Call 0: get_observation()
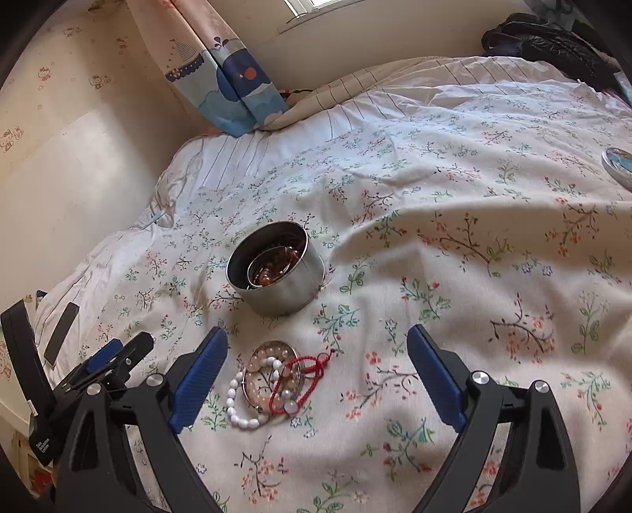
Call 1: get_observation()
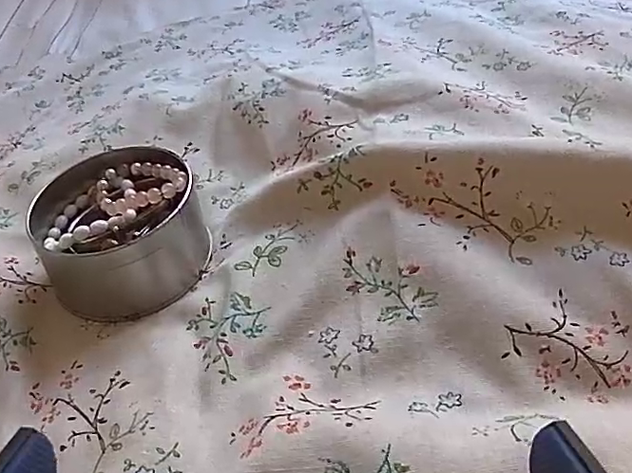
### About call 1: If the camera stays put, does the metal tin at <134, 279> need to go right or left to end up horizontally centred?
Right

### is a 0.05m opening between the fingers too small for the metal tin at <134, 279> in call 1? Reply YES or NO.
YES

